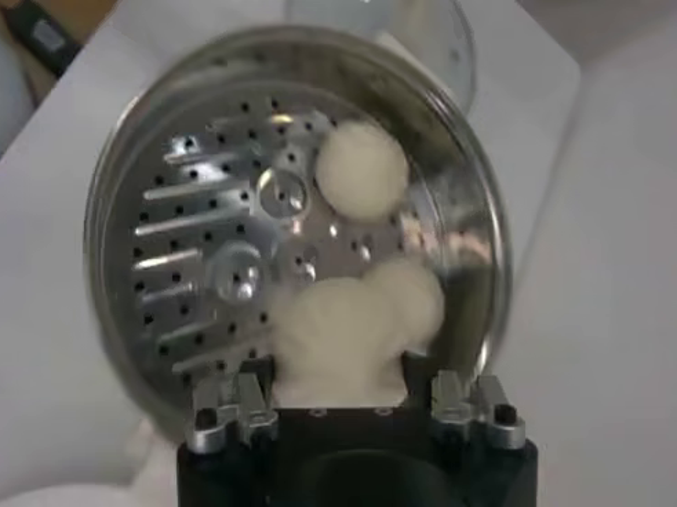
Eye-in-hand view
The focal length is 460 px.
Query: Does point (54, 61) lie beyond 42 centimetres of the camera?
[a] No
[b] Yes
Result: b
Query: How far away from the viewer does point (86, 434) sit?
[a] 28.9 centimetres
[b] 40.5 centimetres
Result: b
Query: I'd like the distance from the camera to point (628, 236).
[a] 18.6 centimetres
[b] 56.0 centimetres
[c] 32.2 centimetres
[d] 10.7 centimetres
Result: b
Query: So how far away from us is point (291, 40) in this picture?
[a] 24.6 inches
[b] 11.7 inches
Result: b
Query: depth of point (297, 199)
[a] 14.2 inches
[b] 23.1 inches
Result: a
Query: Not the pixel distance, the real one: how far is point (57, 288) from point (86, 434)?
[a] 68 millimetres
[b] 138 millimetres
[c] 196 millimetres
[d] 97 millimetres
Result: b
